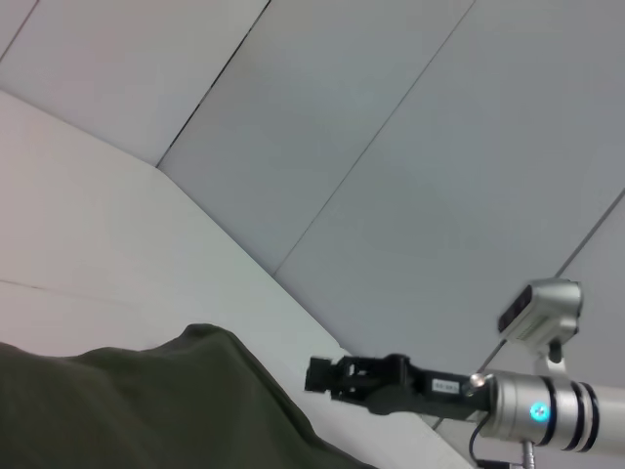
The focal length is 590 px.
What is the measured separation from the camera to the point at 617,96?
0.844 m

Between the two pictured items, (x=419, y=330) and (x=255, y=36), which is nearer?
(x=419, y=330)

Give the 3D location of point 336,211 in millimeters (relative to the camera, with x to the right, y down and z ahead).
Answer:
(52, -46, 1016)

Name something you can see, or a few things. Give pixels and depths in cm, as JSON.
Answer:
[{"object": "shirt", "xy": [147, 409], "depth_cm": 41.4}]

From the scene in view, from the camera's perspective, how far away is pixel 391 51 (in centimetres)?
102.1

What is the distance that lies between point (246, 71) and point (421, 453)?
2.507 feet

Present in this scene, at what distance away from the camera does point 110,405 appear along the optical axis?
391 mm

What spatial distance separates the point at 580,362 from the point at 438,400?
15.58 inches

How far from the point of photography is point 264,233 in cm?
107.6

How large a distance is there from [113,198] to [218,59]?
445mm

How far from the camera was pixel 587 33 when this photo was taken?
87.7cm

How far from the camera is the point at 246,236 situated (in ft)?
3.580

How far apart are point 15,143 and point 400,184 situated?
1.853 feet

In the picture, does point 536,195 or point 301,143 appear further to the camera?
point 301,143

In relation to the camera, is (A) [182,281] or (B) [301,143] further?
(B) [301,143]

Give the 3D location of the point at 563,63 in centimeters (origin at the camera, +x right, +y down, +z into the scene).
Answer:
(38.0, -25.8, 88.7)

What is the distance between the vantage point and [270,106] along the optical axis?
1117mm

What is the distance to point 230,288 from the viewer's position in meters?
0.823
